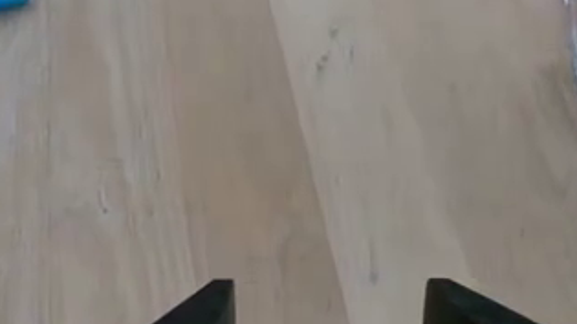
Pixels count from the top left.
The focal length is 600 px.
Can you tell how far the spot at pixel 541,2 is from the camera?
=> around 0.284 metres
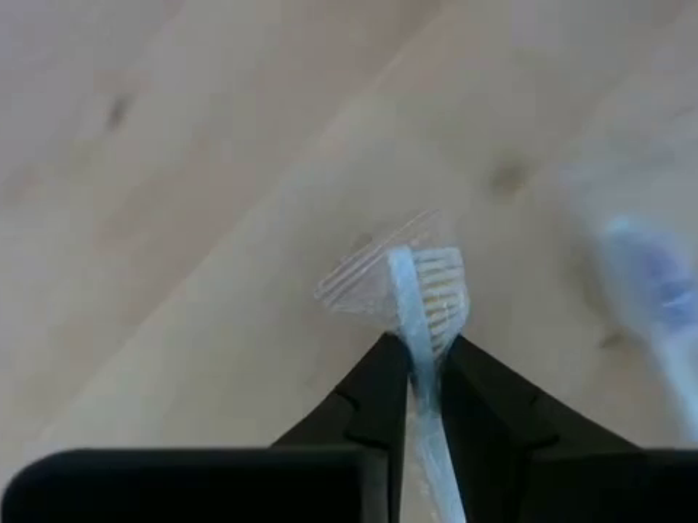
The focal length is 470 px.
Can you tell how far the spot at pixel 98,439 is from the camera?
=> around 0.118 metres
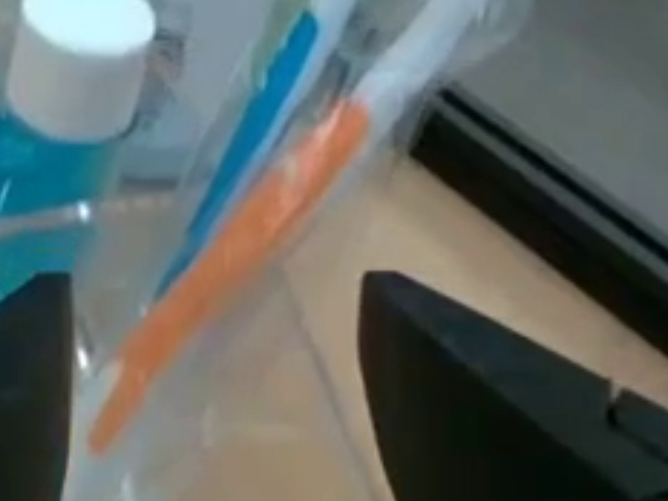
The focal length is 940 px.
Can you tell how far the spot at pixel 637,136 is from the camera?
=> around 2.010 metres
